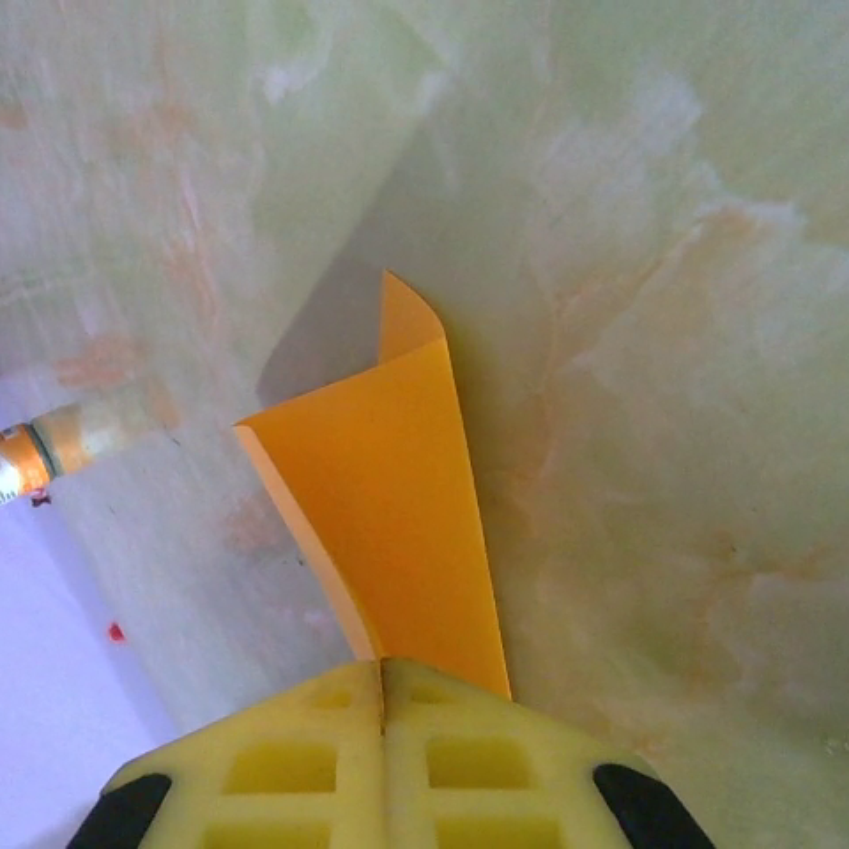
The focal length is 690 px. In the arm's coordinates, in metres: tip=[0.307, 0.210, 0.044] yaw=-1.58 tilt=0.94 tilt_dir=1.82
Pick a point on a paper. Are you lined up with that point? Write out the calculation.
Paper: at (390, 513)
Going straight down, the gripper lands at: (541, 580)
Offset right in the picture ≈ -0.015 m
Offset up in the picture ≈ 0.015 m
Picture right, in the arm's axes = (cos(yaw), sin(yaw)) = (cos(-1.58), sin(-1.58)) = (-0.009, -1.000)
Picture up, in the arm's axes = (-sin(yaw), cos(yaw)) = (1.000, -0.009)
Move = offset right * picture right + offset up * picture up = -0.015 * (-0.009, -1.000) + 0.015 * (1.000, -0.009) = (0.015, 0.015) m
New position = tip + move = (0.307, 0.210) + (0.015, 0.015) = (0.322, 0.225) m
Distance to move = sqrt(0.015^2 + 0.015^2) = 0.021 m
Lined up (within 0.02 m)? 0.021 >= 0.02, so no
